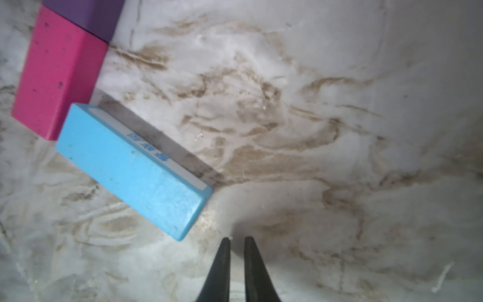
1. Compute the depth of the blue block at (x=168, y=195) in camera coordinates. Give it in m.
0.089 m, roughly.
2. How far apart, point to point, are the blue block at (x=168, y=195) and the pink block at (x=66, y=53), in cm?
Somewhere around 8.7 cm.
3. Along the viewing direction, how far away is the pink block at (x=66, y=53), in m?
It's roughly 0.088 m from the lens.
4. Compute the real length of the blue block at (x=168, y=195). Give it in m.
Probably 0.089 m.
